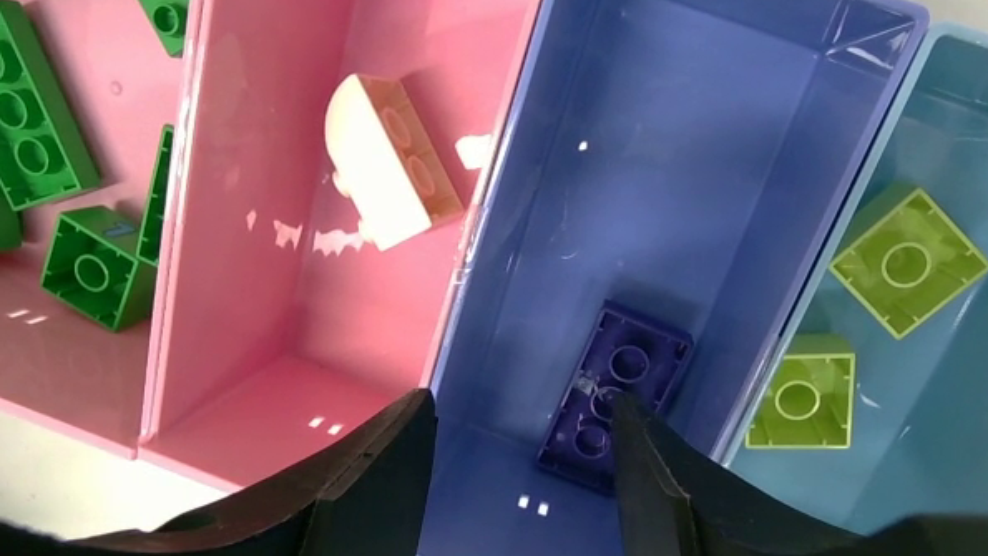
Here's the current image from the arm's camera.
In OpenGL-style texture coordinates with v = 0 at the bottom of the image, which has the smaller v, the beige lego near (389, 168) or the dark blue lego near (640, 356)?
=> the dark blue lego
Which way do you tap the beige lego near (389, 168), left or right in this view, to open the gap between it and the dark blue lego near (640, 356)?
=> left
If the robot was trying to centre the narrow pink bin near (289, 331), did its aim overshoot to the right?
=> yes
